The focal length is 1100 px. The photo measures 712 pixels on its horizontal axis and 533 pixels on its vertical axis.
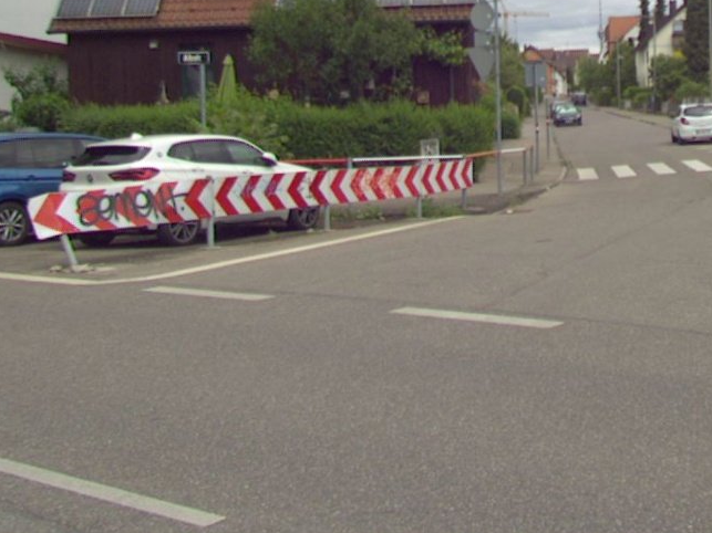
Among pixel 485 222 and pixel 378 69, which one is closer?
pixel 485 222

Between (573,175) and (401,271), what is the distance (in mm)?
19147

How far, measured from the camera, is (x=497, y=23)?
73.4ft

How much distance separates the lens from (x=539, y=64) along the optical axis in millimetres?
34839

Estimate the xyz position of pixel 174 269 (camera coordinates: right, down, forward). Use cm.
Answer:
(-199, 0, 1281)

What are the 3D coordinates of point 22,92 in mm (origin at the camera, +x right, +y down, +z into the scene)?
(-9107, -4750, 31523)

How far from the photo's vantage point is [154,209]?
13.9m

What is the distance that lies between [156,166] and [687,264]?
7.61 metres

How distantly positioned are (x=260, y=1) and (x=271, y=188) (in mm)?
12290

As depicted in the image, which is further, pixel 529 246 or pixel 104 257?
pixel 104 257

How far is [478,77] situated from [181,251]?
972cm

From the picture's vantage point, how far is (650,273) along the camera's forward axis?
1014 centimetres

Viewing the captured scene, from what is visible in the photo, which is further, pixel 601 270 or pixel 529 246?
pixel 529 246

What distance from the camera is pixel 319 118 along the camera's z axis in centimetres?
2290

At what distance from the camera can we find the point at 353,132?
75.8 feet

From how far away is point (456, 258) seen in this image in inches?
482

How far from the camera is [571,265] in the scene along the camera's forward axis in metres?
10.9

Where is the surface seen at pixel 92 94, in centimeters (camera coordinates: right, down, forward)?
(-624, -405, 2711)

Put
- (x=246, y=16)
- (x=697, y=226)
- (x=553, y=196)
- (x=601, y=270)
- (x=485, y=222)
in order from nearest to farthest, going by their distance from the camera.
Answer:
(x=601, y=270)
(x=697, y=226)
(x=485, y=222)
(x=553, y=196)
(x=246, y=16)

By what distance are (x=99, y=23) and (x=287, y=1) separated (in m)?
6.01

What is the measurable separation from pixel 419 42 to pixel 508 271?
49.9 ft

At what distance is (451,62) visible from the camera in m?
25.4

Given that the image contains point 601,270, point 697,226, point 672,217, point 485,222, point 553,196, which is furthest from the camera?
point 553,196
